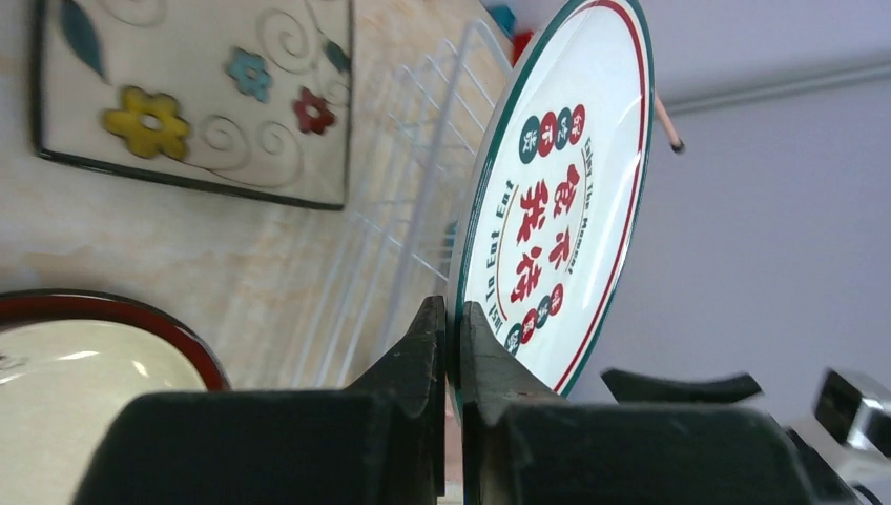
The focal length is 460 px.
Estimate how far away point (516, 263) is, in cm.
19.1
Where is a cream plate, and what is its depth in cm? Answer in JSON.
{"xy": [79, 365], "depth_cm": 24.1}
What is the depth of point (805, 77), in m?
0.782
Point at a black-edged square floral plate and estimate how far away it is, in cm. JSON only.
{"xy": [193, 97], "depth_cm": 29.7}
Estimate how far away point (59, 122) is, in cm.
23.3
